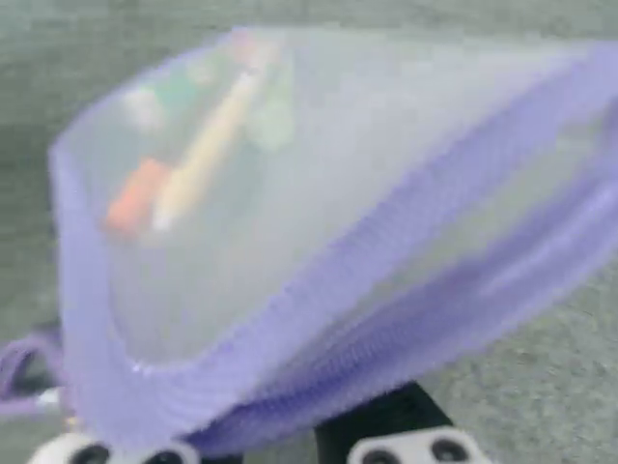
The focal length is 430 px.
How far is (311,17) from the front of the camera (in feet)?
0.884

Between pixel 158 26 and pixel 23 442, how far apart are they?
0.218 meters

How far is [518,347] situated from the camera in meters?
0.226

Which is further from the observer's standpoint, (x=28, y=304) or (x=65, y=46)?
(x=65, y=46)

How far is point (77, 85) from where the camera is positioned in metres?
0.230

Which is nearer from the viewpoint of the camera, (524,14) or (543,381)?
(543,381)

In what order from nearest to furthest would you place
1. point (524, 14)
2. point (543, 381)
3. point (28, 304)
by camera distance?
point (28, 304) → point (543, 381) → point (524, 14)

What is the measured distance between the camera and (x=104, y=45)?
24.0 centimetres

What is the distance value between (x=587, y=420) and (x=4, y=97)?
0.339 m

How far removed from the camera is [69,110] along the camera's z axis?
0.225 meters

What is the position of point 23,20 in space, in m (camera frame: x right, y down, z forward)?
(-0.162, -0.116, 0.237)

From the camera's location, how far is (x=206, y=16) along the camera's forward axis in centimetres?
25.7

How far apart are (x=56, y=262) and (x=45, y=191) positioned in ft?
0.119

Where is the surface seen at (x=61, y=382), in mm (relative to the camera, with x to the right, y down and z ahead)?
(-110, 64, 187)

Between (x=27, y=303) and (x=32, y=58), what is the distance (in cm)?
13.1

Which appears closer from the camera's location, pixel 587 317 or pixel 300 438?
pixel 300 438

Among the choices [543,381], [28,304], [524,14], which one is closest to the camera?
[28,304]

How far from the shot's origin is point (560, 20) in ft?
0.999

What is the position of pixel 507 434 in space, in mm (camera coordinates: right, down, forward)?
(92, 98, 212)

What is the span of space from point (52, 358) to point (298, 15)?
0.748 ft

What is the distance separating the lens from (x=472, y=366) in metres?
0.219

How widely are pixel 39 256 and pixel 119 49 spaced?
120 mm

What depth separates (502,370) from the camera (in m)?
0.221
